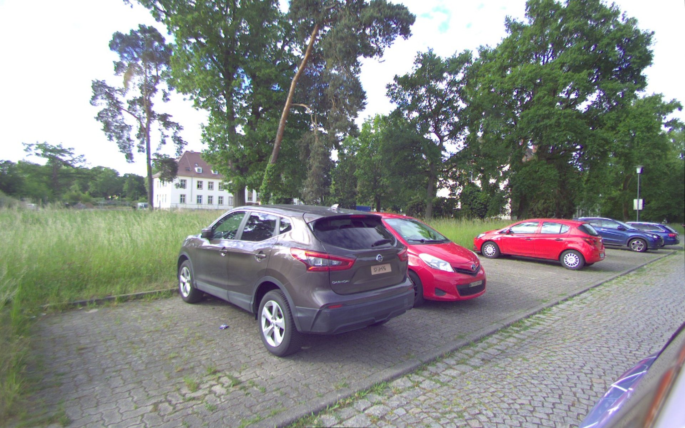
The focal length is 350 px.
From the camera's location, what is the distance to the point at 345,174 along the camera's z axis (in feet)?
192

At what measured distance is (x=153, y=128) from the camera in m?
41.4

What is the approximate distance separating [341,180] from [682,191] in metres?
65.2

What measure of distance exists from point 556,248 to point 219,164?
26848 millimetres

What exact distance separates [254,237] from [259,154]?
32.3 meters

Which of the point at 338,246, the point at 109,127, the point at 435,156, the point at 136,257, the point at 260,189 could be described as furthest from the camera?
the point at 109,127

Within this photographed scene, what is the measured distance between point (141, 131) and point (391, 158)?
3039 cm

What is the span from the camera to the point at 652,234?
1714 cm

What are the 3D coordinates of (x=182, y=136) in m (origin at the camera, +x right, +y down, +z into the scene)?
(-18.41, -8.36, 42.01)

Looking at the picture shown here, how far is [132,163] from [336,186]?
29.1m

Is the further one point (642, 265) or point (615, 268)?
point (642, 265)

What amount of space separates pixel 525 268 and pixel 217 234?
8.85 m

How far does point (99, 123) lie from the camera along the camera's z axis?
3979cm

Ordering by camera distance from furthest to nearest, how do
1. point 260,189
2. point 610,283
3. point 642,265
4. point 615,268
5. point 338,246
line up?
point 260,189, point 642,265, point 615,268, point 610,283, point 338,246

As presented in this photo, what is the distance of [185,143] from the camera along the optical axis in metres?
42.2

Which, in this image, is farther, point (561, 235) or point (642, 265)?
point (642, 265)

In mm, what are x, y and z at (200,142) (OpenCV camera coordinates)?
(-12709, -6004, 32709)

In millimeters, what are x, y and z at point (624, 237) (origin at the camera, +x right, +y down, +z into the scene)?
(14443, 1332, 17872)

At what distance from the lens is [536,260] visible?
12.0m

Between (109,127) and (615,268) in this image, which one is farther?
(109,127)

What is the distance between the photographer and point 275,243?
402 cm

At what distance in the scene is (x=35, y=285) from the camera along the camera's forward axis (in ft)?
17.8

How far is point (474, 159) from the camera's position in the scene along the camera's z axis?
36902 mm
